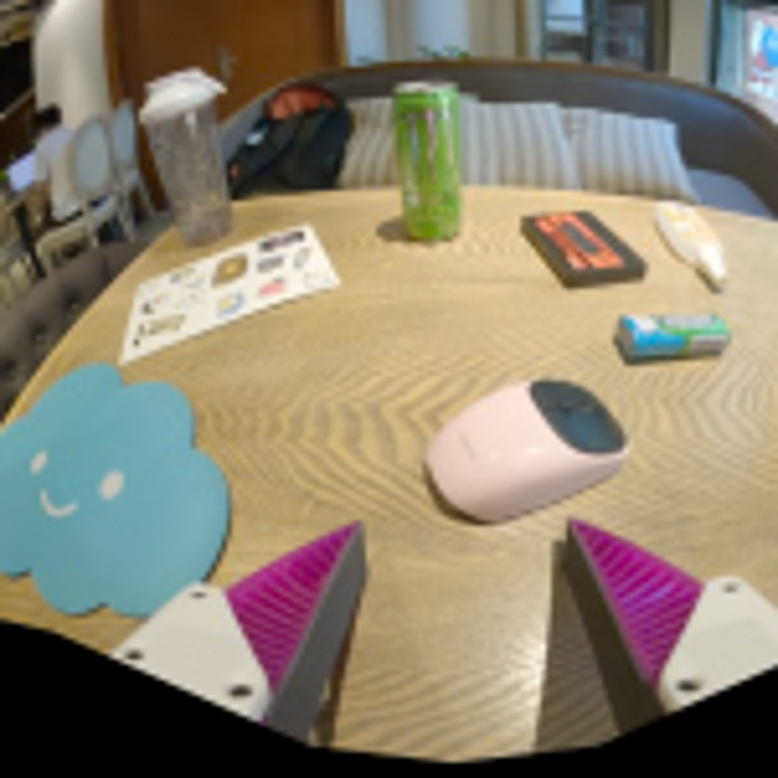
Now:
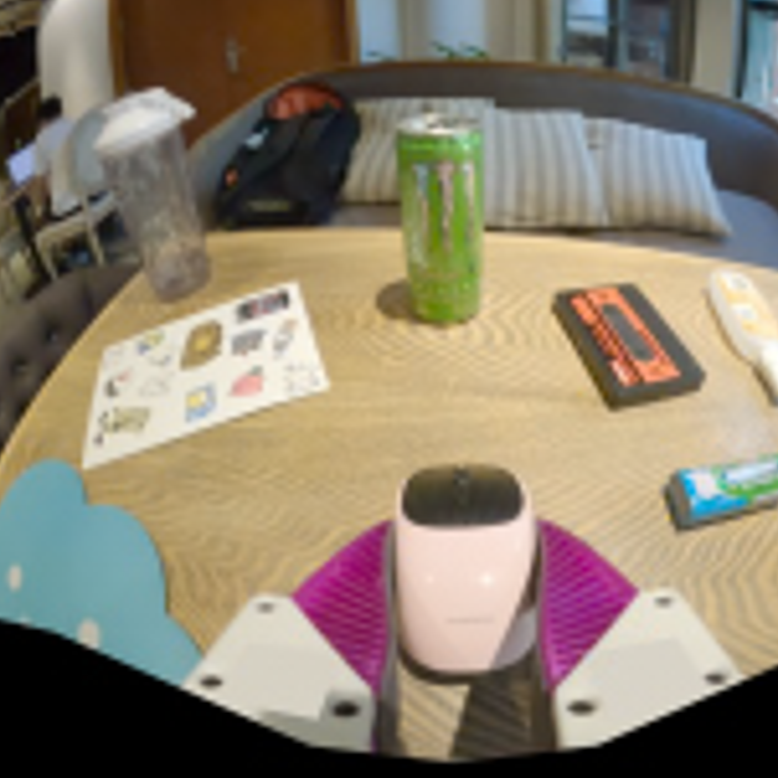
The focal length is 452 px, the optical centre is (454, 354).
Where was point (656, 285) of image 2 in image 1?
[611, 214]
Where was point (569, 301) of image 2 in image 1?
[534, 222]
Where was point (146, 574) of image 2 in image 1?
[178, 421]
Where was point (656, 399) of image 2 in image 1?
[606, 282]
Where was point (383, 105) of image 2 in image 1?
[374, 104]
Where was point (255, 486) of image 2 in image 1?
[279, 349]
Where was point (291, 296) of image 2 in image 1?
[305, 233]
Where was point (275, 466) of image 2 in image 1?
[297, 334]
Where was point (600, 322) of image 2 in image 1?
[558, 232]
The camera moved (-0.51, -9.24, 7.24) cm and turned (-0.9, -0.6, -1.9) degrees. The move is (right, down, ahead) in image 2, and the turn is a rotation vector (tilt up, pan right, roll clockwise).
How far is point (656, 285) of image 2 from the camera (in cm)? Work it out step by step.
Match in image 1: (611, 214)
Lens distortion: too large to triangulate
Estimated depth ≈ 39.5 cm
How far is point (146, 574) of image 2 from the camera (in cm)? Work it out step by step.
Match in image 1: (178, 421)
Lens distortion: too large to triangulate
Estimated depth ≈ 19.0 cm
